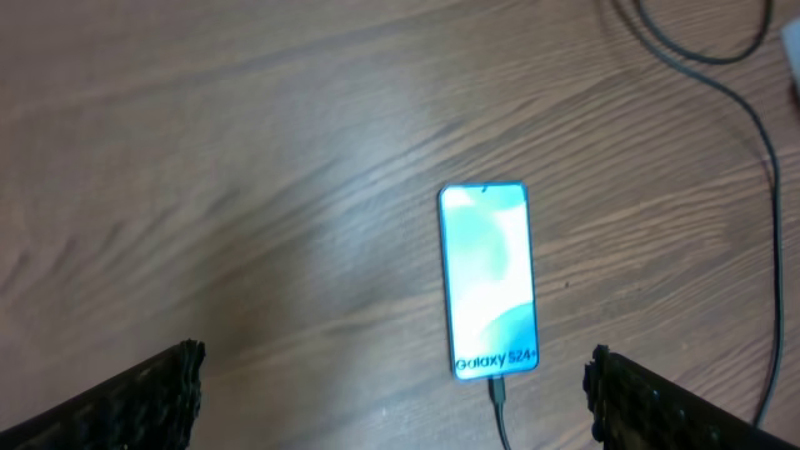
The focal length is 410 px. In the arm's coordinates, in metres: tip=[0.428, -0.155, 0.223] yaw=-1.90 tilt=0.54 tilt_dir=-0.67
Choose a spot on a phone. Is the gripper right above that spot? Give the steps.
Phone: pixel (488, 243)
Spot straight below the gripper: (342, 282)
Gap right in the image ≈ 0.116 m
Gap up in the image ≈ 0.031 m
Image right, in the arm's axes = (cos(yaw), sin(yaw)) = (cos(-1.90), sin(-1.90)) = (-0.323, -0.946)
Image up, in the arm's axes = (-sin(yaw), cos(yaw)) = (0.946, -0.323)
Move = gap right × image right + gap up × image up = 0.116 × (-0.323, -0.946) + 0.031 × (0.946, -0.323) = (-0.008, -0.120) m
Goal = tip + move = (0.428, -0.155) + (-0.008, -0.120) = (0.420, -0.275) m
Length of the move = √((-0.008)² + (-0.120)²) = 0.120 m
Lined up (within 0.02 m)? 0.120 ≥ 0.02, so no
